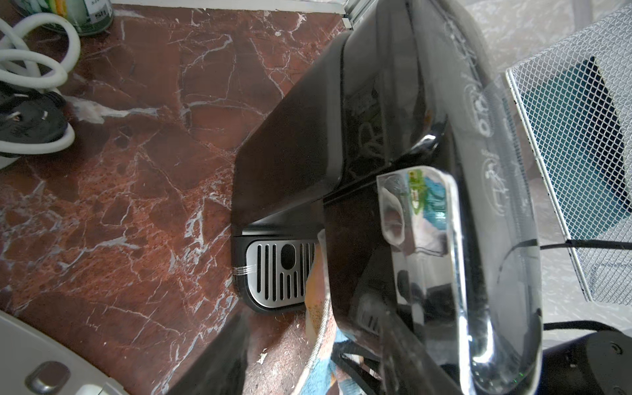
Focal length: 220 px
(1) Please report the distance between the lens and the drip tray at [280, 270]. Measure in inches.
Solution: Approximately 10.2 inches.
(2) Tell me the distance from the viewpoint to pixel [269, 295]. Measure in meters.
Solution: Approximately 0.247 meters.
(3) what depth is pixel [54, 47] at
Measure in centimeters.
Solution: Approximately 20.3 centimeters.
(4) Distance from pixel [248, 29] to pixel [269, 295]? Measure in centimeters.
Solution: Approximately 34.3 centimeters.
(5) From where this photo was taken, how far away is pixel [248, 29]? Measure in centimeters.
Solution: Approximately 32.3 centimeters.
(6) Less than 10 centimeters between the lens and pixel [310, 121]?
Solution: No.
